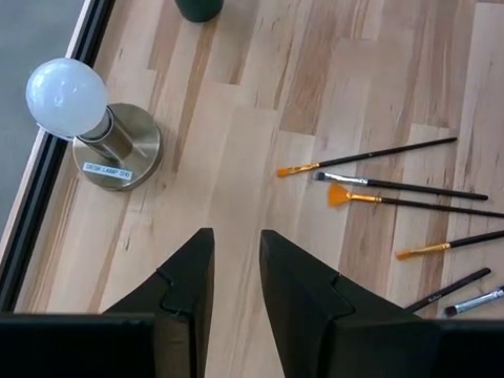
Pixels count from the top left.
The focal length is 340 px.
Input: Which half of a mirrored copy of this photo contains the brush located at <340, 195>, left or right?
A: left B: right
Output: A
Input: After rotating the image a quarter turn to the right, would the thin paintbrush located at <284, 172> sit above or below the white ball lamp located at <113, 134>?
A: below B: above
Output: A
Input: Putting the brush located at <340, 195> into the spot the white ball lamp located at <113, 134> currently occupies means moving it which way in the image, right or left?
A: right B: left
Output: B
Input: Cropping in from just one edge, from which edge, top or bottom, would the brush located at <340, 195> survive longer than the white ball lamp located at <113, 134>?
A: bottom B: top
Output: B
